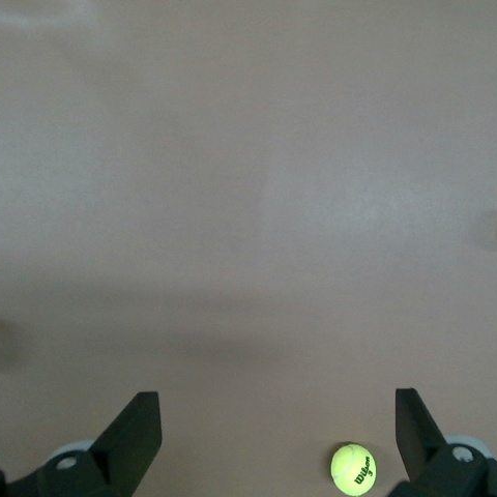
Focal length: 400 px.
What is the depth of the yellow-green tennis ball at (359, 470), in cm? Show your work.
Actual span ≈ 6.4 cm
Edges: (331, 470), (375, 470)
Apparent span = 375 - 331 = 44 px
Depth = focal length · actual span / apparent span = 400 · 6.4 / 44 = 58.2 cm
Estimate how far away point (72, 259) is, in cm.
62.9
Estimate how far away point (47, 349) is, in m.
0.634
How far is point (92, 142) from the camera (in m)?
0.622
